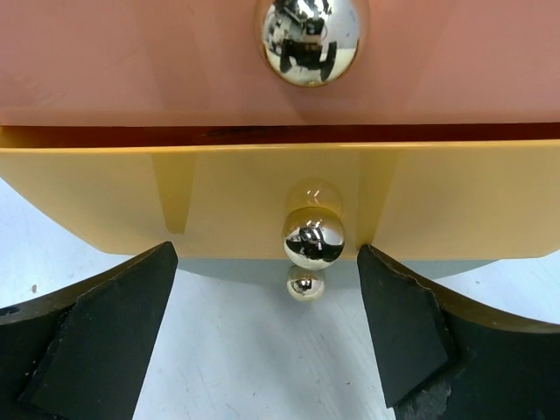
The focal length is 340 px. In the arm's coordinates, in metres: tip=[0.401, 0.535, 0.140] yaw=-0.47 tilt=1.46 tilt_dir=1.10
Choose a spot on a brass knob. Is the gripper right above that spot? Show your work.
Brass knob: pixel (310, 37)
Where the gripper would land: (265, 253)
Error right in the image ≈ 0.018 m
Error up in the image ≈ 0.001 m
Image right, in the arm's axes = (cos(yaw), sin(yaw)) = (cos(-0.47), sin(-0.47)) = (0.892, -0.453)
Image up, in the arm's axes = (-sin(yaw), cos(yaw)) = (0.453, 0.892)
Move = error right × image right + error up × image up = 0.018 × (0.892, -0.453) + 0.001 × (0.453, 0.892) = (0.017, -0.007) m
New position = tip + move = (0.401, 0.535) + (0.017, -0.007) = (0.418, 0.528) m
Length of the move = √(0.017² + (-0.007)²) = 0.018 m
Lined up (within 0.02 m)? 0.018 < 0.02, so yes
